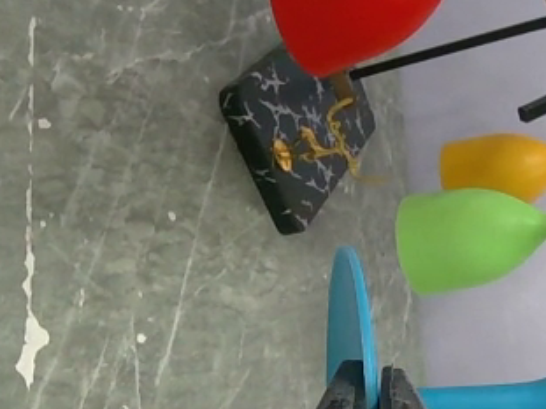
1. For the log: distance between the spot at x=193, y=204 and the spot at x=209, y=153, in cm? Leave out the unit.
5.0
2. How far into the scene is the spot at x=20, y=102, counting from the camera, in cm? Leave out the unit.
42.0
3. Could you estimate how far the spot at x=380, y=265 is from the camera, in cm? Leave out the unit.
80.6
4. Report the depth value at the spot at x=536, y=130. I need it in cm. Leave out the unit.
90.7
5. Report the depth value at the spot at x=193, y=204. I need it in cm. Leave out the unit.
53.3
